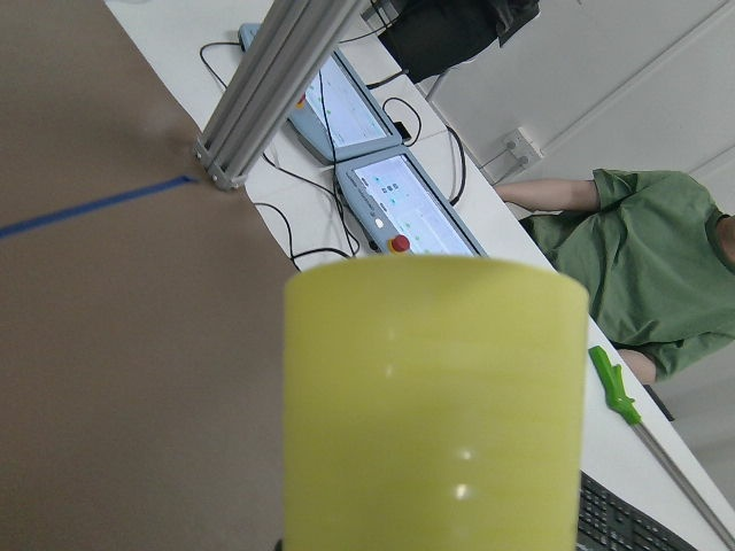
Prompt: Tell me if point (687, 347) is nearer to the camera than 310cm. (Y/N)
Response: Y

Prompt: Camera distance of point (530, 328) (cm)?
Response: The depth is 11.0cm.

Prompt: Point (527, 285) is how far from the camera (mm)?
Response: It's about 111mm away.

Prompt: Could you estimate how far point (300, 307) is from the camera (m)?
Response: That's 0.124m.

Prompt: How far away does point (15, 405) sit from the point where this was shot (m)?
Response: About 0.404m.

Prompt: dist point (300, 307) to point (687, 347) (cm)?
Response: Around 148.1cm.

